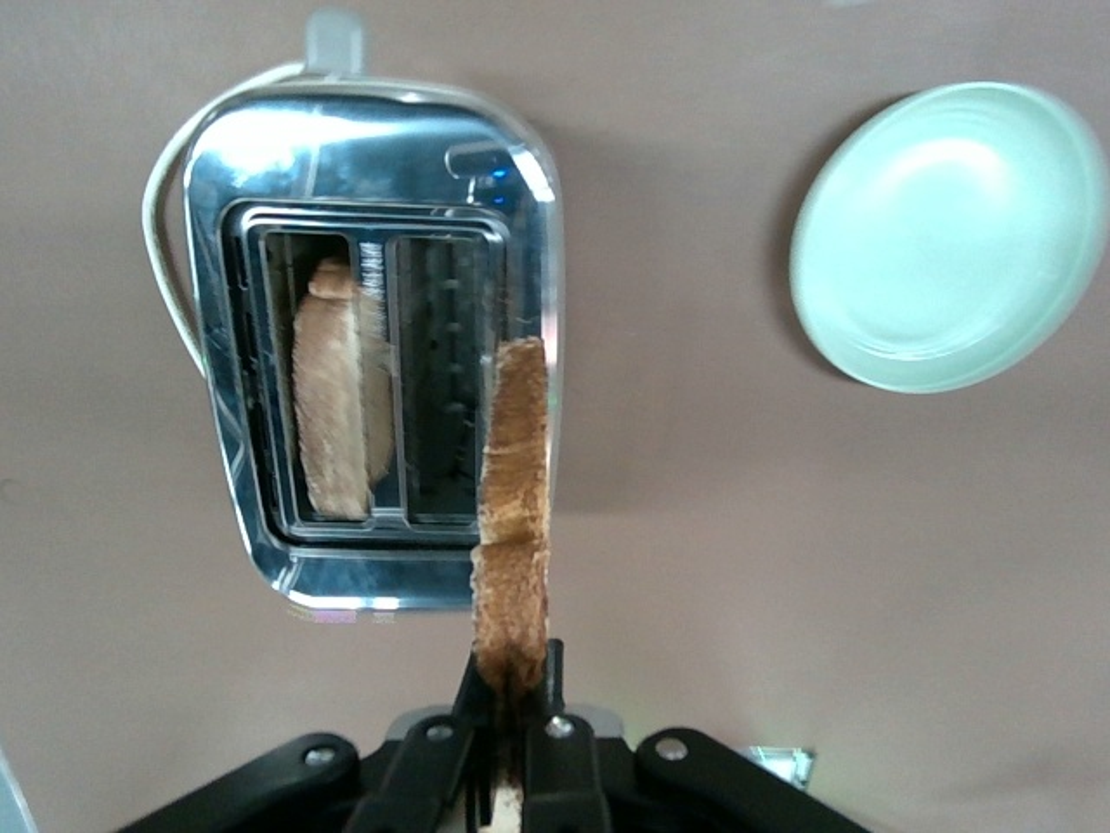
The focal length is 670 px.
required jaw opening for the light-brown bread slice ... 1.5 centimeters.
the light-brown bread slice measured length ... 8.4 centimeters.
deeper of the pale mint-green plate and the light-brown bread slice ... The pale mint-green plate.
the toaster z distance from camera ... 25.9 centimeters.
